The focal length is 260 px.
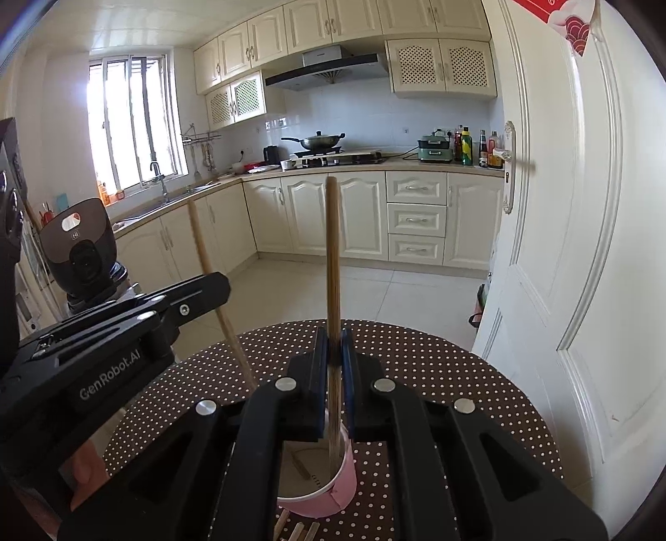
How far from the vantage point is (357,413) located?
0.07m

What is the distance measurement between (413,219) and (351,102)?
1.13 m

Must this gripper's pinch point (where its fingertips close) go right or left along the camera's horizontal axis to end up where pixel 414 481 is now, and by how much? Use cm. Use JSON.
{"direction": "right", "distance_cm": 1.8}

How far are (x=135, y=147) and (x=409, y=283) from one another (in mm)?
2381

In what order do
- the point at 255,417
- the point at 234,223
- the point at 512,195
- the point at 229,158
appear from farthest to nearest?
the point at 229,158, the point at 234,223, the point at 512,195, the point at 255,417

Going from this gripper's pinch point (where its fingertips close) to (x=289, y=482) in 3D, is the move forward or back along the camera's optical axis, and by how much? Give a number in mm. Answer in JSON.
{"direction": "forward", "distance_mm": 49}

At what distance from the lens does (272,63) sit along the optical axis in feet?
4.97

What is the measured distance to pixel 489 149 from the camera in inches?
51.07

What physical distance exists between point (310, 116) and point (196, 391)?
225.8cm

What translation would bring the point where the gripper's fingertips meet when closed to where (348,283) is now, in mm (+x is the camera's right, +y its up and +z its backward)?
(108, -46, -1631)

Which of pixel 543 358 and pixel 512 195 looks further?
pixel 512 195

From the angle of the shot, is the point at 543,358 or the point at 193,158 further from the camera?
the point at 193,158

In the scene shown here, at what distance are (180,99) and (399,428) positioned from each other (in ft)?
8.77

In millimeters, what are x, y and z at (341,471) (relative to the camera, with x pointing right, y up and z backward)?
(5, -112, -112)

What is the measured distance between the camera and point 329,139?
176.3cm

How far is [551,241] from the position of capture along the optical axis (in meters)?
0.35

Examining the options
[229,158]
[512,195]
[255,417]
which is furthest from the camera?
[229,158]

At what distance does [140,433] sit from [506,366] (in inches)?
29.92

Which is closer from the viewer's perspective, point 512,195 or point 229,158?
point 512,195

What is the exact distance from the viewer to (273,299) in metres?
1.70

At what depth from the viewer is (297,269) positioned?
2010 mm

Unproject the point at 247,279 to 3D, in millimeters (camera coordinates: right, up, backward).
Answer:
(-673, -59, -1964)

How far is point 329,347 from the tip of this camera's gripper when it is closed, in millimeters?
16

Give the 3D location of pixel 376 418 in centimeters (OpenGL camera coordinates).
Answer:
(1.3, -4.4, -6.7)

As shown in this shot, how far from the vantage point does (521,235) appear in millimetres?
492

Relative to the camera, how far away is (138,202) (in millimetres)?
1557

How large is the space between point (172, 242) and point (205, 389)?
142.8 centimetres
